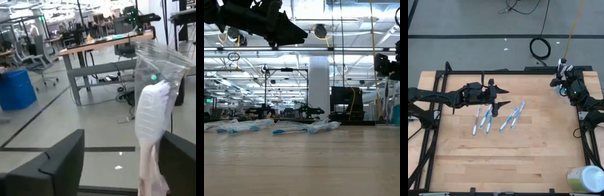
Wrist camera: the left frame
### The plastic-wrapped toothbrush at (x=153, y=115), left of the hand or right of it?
right

